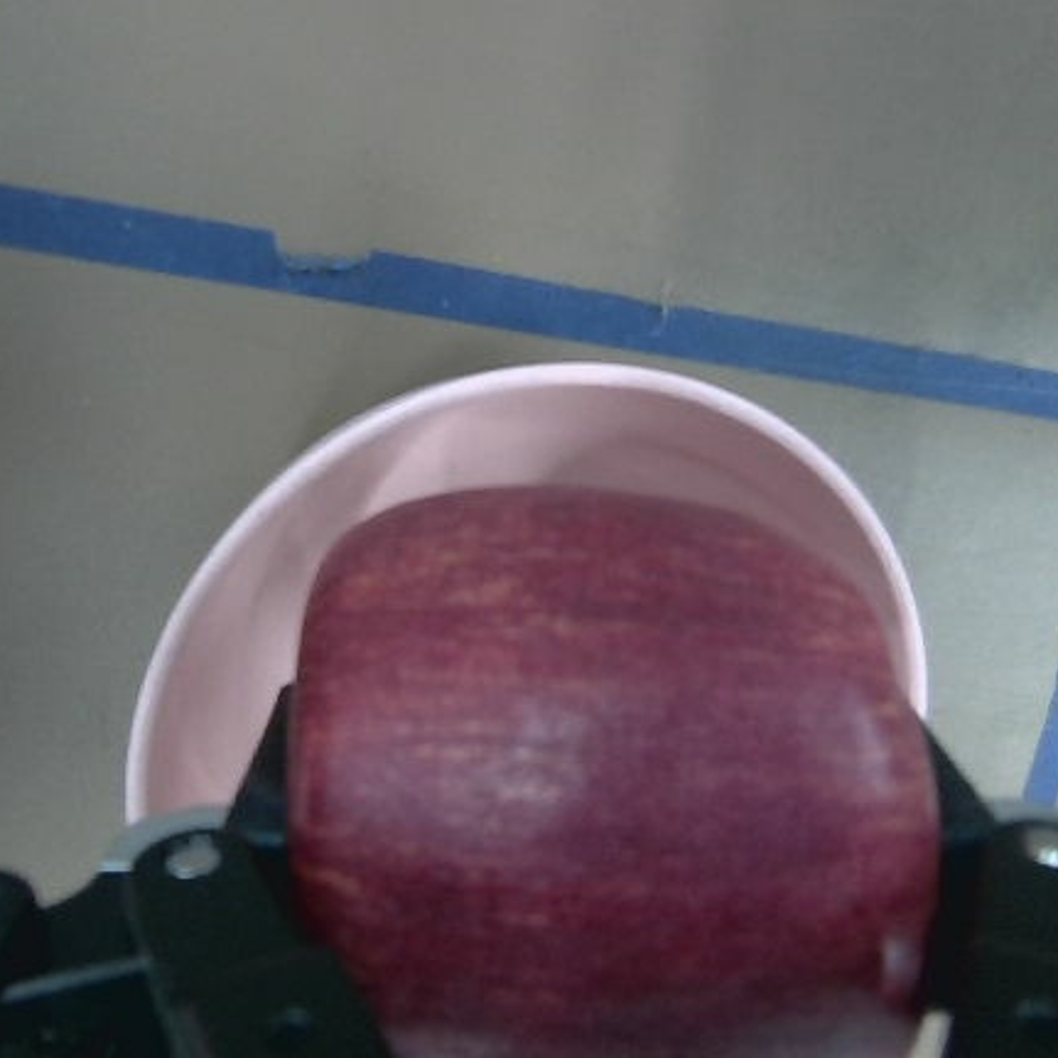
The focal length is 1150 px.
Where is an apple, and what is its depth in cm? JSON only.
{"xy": [612, 789], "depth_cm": 11.0}
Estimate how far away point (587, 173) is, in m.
0.206
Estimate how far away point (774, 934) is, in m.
0.109
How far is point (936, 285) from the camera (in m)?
0.227
